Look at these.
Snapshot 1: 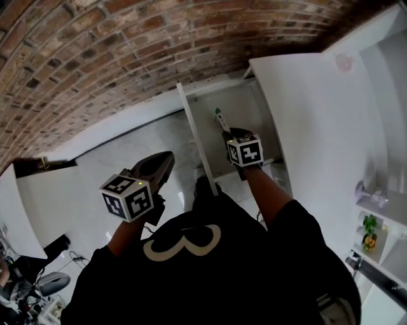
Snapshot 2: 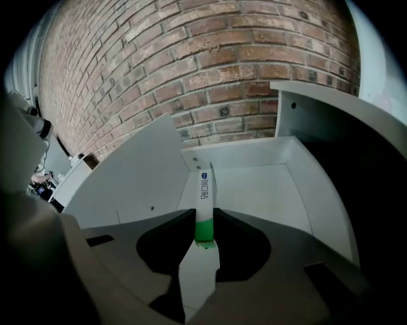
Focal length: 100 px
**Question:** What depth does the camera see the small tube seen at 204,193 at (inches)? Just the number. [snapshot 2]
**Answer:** 4.7

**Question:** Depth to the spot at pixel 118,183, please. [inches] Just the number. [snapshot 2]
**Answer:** 4.2

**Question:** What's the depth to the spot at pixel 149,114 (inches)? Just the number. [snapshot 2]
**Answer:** 14.0

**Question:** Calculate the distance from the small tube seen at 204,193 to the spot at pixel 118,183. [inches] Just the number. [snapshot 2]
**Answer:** 4.7

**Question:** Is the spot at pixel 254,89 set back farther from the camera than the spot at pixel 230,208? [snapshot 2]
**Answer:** yes

